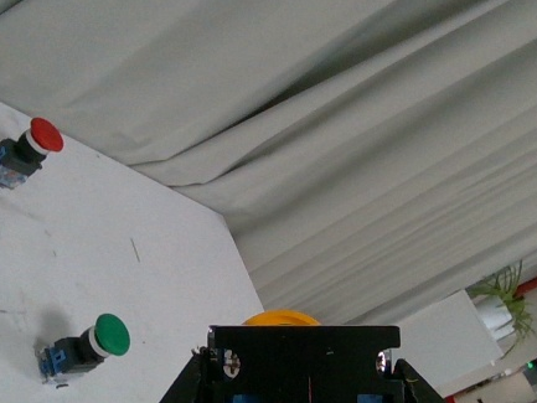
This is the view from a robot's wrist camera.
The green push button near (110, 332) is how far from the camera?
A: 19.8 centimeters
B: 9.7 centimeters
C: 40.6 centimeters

C: 40.6 centimeters

